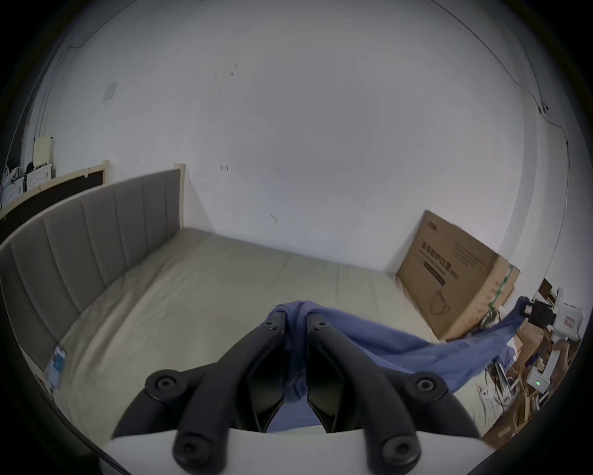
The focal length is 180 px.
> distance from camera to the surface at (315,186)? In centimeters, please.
The surface at (315,186) sits about 90 centimeters away.
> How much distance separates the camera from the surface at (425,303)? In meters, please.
0.77 meters.
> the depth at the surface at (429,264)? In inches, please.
It's roughly 33 inches from the lens.
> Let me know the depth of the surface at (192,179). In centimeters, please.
88 centimeters or so.
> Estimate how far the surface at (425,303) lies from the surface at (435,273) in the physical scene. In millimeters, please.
Close to 182 millimeters.
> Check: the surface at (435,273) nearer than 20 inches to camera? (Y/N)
N.
